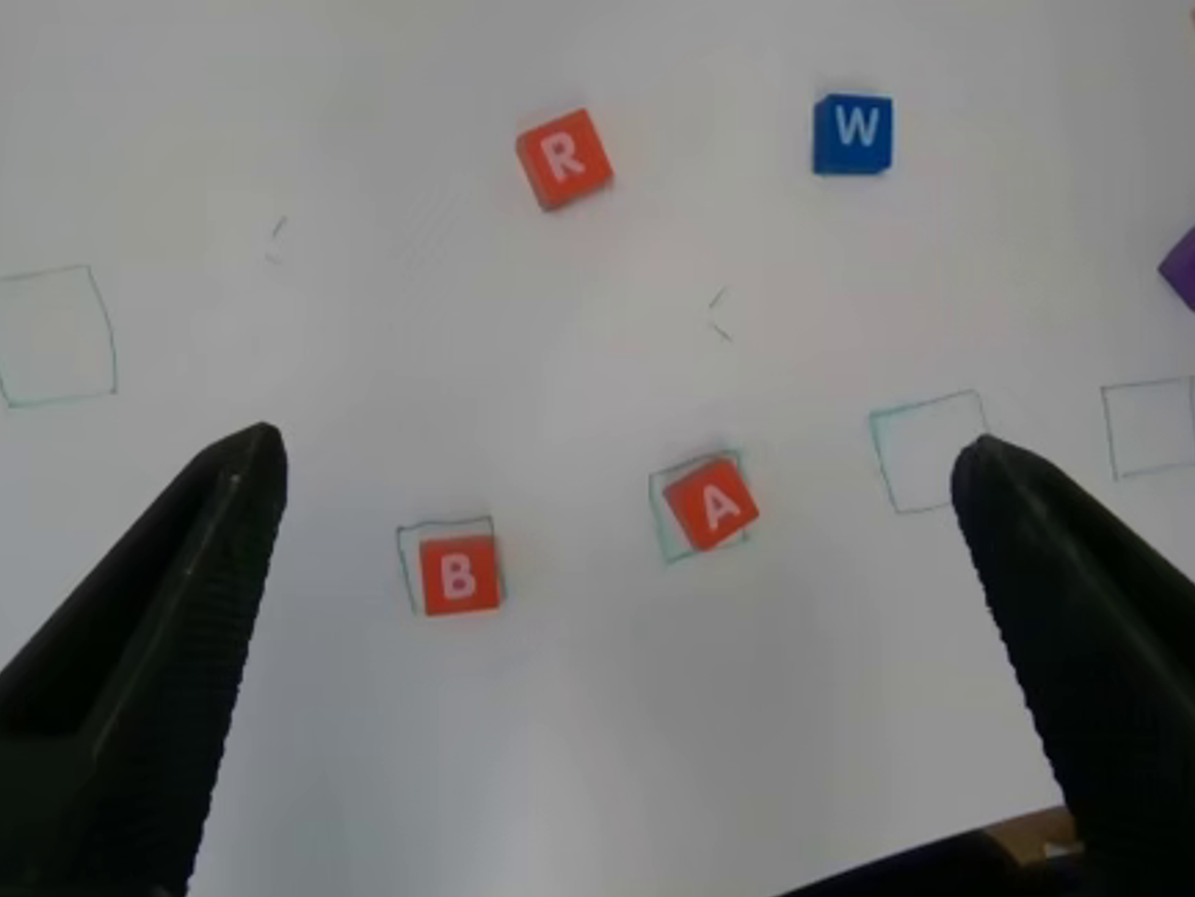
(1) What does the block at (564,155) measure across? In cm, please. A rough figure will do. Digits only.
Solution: 3
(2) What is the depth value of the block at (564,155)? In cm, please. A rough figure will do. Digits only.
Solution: 36
